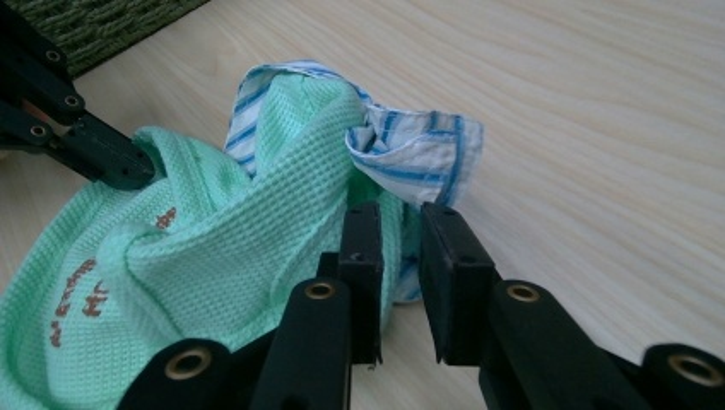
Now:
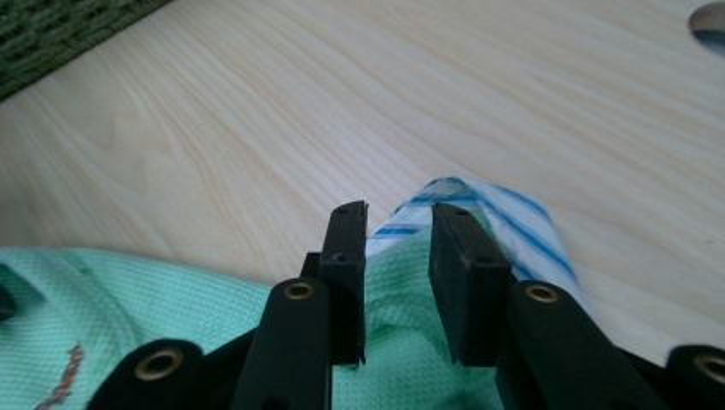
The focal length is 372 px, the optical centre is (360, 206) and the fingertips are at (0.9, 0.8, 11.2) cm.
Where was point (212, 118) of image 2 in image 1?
[298, 51]
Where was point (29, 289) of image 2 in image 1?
[161, 163]
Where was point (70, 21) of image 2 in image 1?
out of view
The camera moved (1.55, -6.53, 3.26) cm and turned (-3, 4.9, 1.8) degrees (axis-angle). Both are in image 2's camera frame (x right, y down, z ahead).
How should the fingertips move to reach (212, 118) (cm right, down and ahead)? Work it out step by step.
Same point in image 1: (298, 51)
Lens distortion: small
Corrected for the turn = (298, 51) rotated by (3, -4.9, -1.8) degrees = (257, 27)
Disparity in y = 27 - 118 = -91 px
Pixels from centre = 27 - 206 = -179 px
Depth = (focal length * move down - pixels from centre * move ahead) / disparity = (372 * (-6.53) - (-179) * 3.26) / (-91) = (-2429.16 - (-583.54)) / (-91) = -1845.62 / (-91) = 20.3 cm
Right of the camera = (x - centre x) * depth / focal length = (212 - 360) * 20.3 / 372 = -8.1 cm
Down from the camera = (y - centre y) * depth / focal length = (118 - 206) * 20.3 / 372 = -4.8 cm
Offset = (right, down, depth) - fingertips = (-8.1, -4.8, 20.3) - (0.9, 0.8, 11.2) = (-9.0, -5.6, 9.1) cm
Is that point where the fingertips would close? no
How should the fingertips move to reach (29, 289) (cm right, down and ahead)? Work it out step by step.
Same point in image 1: (161, 163)
Lens distortion: small
Corrected for the turn = (161, 163) rotated by (3, -4.9, -1.8) degrees = (115, 148)
Disparity in y = 148 - 289 = -141 px
Pixels from centre = 148 - 206 = -58 px
Depth = (focal length * move down - pixels from centre * move ahead) / disparity = (372 * (-6.53) - (-58) * 3.26) / (-141) = (-2429.16 - (-189.08)) / (-141) = -2240.08 / (-141) = 15.9 cm
Right of the camera: about -14.3 cm
Down from the camera: about 3.6 cm
Offset = (right, down, depth) - fingertips = (-14.3, 3.6, 15.9) - (0.9, 0.8, 11.2) = (-15.2, 2.8, 4.7) cm
Is that point where the fingertips would close? no
